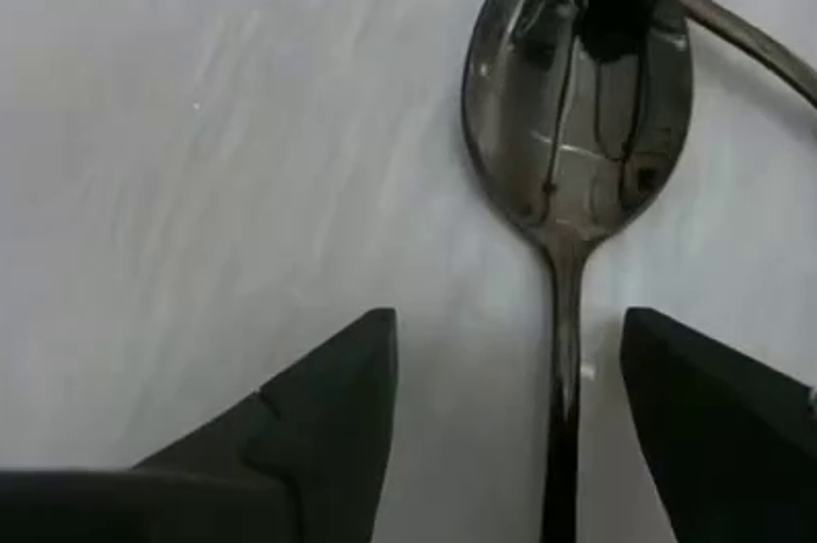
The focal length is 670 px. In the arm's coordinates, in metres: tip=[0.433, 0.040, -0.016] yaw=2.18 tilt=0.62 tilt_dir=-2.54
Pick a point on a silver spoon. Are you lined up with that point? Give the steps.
Silver spoon: pixel (575, 75)
Where the gripper would land if it went straight down: (508, 332)
Error right in the image ~ 0.011 m
Error up in the image ~ 0.041 m
Image right, in the arm's axes = (cos(yaw), sin(yaw)) = (cos(2.18), sin(2.18)) = (-0.572, 0.820)
Image up, in the arm's axes = (-sin(yaw), cos(yaw)) = (-0.820, -0.572)
Move = error right * image right + error up * image up = 0.011 * (-0.572, 0.820) + 0.041 * (-0.820, -0.572) = (-0.040, -0.014) m
Goal = tip + move = (0.433, 0.040) + (-0.040, -0.014) = (0.393, 0.026) m
Length of the move = sqrt((-0.040)**2 + (-0.014)**2) = 0.042 m
Lined up (within 0.02 m)? 0.042 >= 0.02, so no
